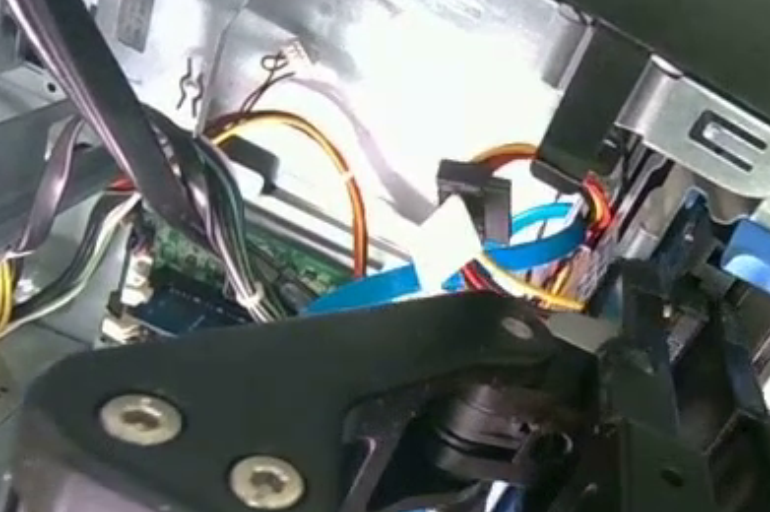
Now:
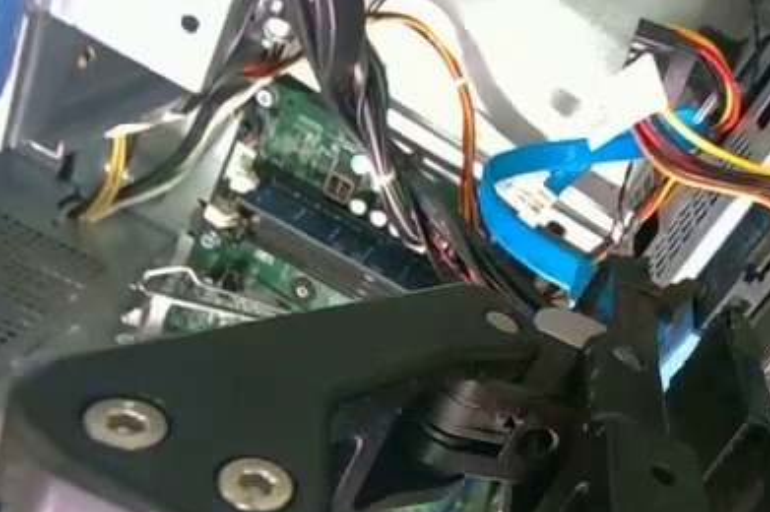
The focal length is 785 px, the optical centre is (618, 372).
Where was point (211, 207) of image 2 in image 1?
[108, 321]
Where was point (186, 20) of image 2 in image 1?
out of view
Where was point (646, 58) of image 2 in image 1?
[454, 199]
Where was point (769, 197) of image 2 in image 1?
hidden
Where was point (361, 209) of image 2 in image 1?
hidden
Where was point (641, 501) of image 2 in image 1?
on the gripper
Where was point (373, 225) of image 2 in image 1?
hidden
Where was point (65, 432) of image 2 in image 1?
on the gripper
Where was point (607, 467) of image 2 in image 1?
on the gripper
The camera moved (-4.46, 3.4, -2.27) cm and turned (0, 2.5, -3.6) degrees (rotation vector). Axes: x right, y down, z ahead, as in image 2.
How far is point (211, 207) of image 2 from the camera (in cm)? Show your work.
Match in image 1: (108, 321)
Lens distortion: small
With the camera's turn undone = (108, 321) rotated by (0, -2.5, 3.6) degrees = (62, 285)
Shift in x = 62 − 211 = -149 px
Pixels from centre = 62 − 618 = -556 px
Depth = (focal length × move right − pixels from centre × move ahead) ÷ shift = (785 × (-4.46) − (-556) × (-2.27)) ÷ (-149) = (-3501.1 − 1262.12) ÷ (-149) = -4763.22 ÷ (-149) = 32.0 cm
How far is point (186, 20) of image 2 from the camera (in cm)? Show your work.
Match in image 1: out of view, so can't triangulate
Depth by eye ≈ 15.8 cm
